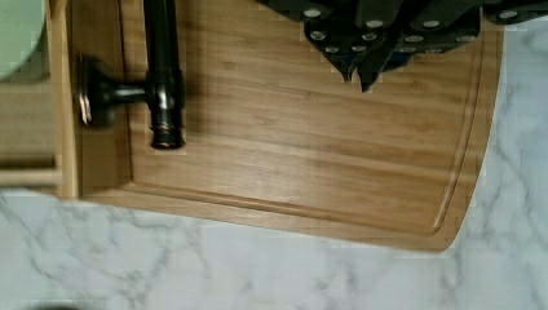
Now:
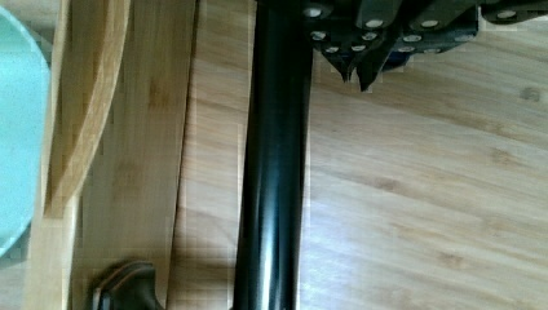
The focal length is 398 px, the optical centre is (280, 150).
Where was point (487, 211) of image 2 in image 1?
[247, 33]
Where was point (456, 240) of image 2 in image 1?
[231, 52]
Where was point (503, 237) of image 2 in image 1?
[257, 47]
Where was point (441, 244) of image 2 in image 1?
[223, 56]
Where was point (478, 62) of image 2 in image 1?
out of view
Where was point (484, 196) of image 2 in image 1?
[244, 25]
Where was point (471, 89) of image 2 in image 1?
out of view
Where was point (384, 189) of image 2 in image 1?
[187, 27]
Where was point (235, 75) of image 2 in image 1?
out of view
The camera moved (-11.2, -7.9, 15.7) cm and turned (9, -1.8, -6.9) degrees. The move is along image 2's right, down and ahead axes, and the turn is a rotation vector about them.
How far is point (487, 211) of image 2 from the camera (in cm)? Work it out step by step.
Match in image 1: (247, 33)
Lens distortion: small
Without the rotation = (247, 33) rotated by (-9, 1.8, 6.9) degrees = (271, 96)
Parallax in x = 271 - 487 = -216 px
Pixels from centre = 271 - 280 = -9 px
Depth = (focal length × move right - pixels from centre × move ahead) / parallax = (398 × (-11.2) - (-9) × 15.7) / (-216) = (-4457.6 - (-141.3)) / (-216) = -4316.3 / (-216) = 20.0 cm
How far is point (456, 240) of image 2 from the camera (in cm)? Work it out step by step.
Match in image 1: (231, 52)
Lens distortion: small
Without the rotation = (231, 52) rotated by (-9, 1.8, 6.9) degrees = (253, 112)
Parallax in x = 253 - 456 = -203 px
Pixels from centre = 253 - 280 = -27 px
Depth = (focal length × move right - pixels from centre × move ahead) / parallax = (398 × (-11.2) - (-27) × 15.7) / (-203) = (-4457.6 - (-423.9)) / (-203) = -4033.7 / (-203) = 19.9 cm
